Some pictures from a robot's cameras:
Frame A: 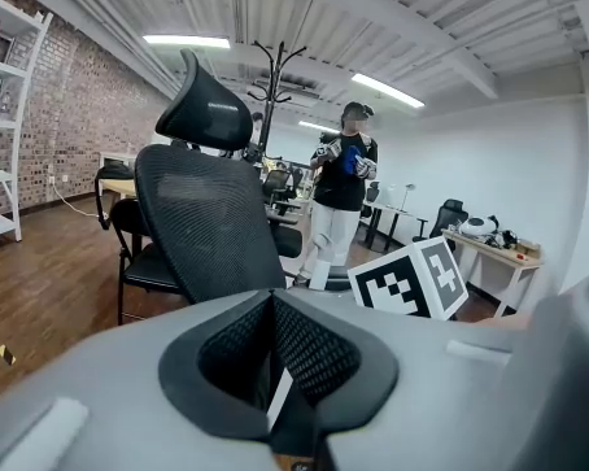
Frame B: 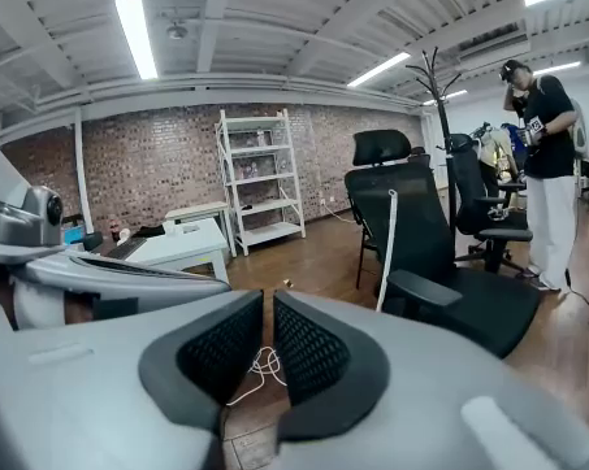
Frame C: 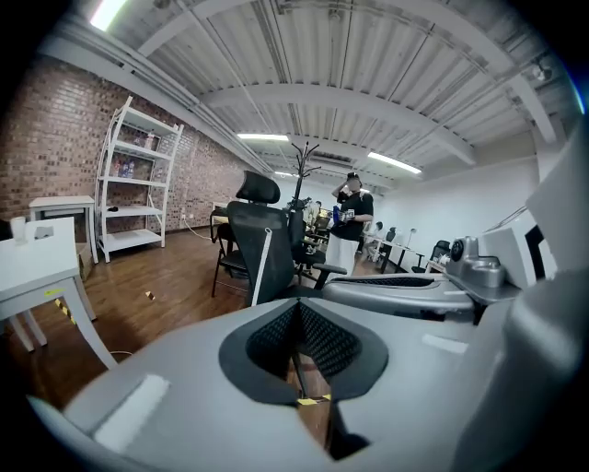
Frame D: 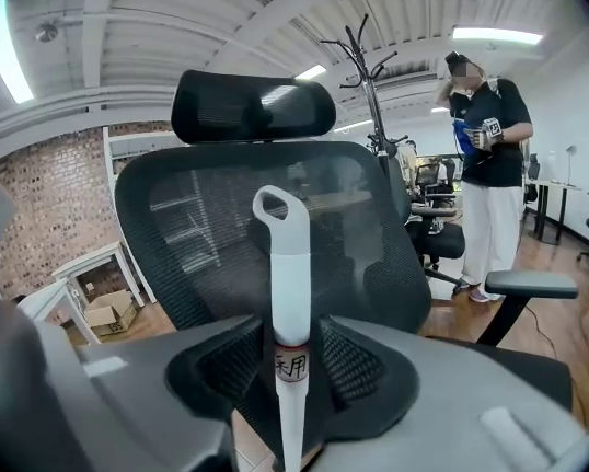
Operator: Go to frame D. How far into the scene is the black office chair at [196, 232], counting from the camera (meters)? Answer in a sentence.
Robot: In camera coordinates, the black office chair at [196, 232] has a depth of 0.17 meters.
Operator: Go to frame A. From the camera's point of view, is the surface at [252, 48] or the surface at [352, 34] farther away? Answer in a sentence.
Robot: Of the surface at [352, 34] and the surface at [252, 48], the one farther from the camera is the surface at [252, 48].
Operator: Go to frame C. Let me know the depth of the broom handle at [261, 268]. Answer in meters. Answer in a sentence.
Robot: Along the camera's viewing axis, the broom handle at [261, 268] is 0.63 meters out.
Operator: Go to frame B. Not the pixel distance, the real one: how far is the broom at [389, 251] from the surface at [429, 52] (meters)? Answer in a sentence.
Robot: The broom at [389, 251] and the surface at [429, 52] are 3.67 meters apart.
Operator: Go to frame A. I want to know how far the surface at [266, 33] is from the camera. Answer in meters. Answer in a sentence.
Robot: The camera's distance to the surface at [266, 33] comes out to 1.86 meters.
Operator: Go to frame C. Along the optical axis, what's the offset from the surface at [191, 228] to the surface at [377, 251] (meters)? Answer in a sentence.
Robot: The distance from the camera to the surface at [377, 251] exceeds that to the surface at [191, 228] by 0.87 meters.
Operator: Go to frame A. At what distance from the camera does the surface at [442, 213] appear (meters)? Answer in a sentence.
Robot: The distance from the camera to the surface at [442, 213] is 2.75 meters.
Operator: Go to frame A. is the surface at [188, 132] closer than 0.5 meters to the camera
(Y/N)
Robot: Y.
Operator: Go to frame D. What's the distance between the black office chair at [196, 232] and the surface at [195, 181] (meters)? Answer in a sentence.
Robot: The real-world distance between the black office chair at [196, 232] and the surface at [195, 181] is approximately 0.07 meters.
